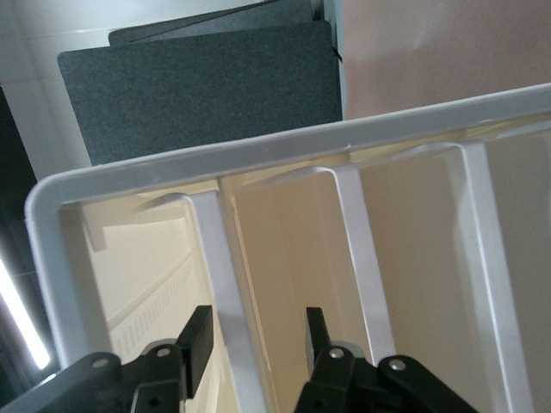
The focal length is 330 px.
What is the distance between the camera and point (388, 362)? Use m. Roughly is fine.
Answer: It's about 0.11 meters away.
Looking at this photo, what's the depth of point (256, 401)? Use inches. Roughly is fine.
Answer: 6 inches or so.
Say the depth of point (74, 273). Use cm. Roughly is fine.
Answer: About 14 centimeters from the camera.
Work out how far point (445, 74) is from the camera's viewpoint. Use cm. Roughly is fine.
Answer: Point (445, 74) sits about 31 centimeters away.
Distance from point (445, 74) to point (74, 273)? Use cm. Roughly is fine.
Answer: Best guess: 33 centimeters.
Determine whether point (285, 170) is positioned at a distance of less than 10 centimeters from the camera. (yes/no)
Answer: no
